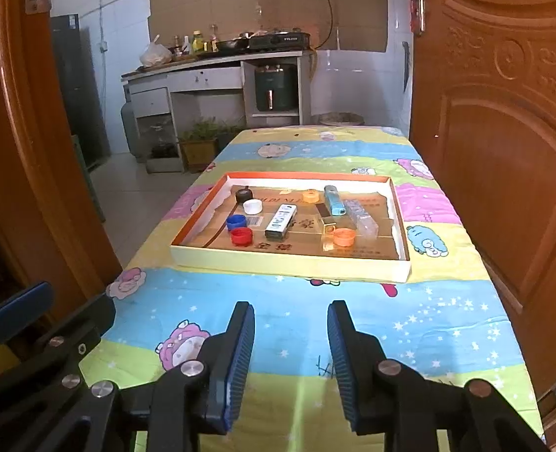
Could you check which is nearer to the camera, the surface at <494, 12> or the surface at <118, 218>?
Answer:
The surface at <494, 12>
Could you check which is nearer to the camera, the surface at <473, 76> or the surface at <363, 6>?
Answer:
The surface at <473, 76>
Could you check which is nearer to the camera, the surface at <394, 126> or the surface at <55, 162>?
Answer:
The surface at <55, 162>
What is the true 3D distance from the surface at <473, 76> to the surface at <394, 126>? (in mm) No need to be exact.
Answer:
Roughly 1540 millimetres
